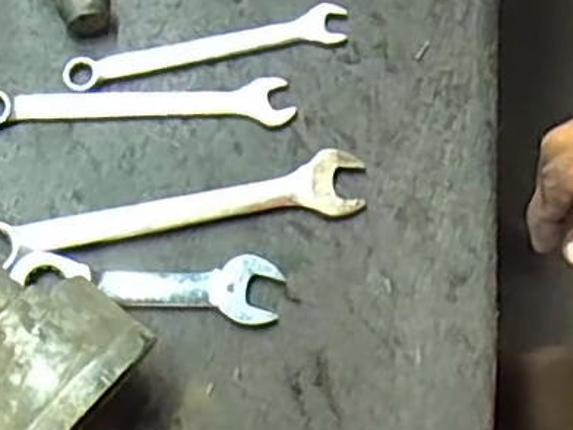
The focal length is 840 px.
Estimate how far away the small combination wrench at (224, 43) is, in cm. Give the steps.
Edge pixels: (64, 68), (347, 17)
True size parallel to the image plane ≈ 15.6 cm
Apparent size = √((347 − 64)² + (68 − 17)²) = 288 px
Distance = focal length × true size / apparent size = 840 × 15.6 / 288 = 45.5 cm
